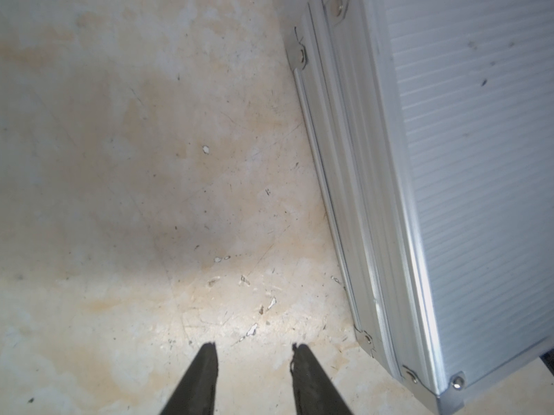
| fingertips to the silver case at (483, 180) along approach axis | 3.9 centimetres |
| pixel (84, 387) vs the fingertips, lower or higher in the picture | lower |
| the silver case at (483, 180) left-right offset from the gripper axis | 11.0 centimetres to the right |
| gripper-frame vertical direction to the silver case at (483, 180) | up |
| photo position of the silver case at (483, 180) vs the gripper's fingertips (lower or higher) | higher |
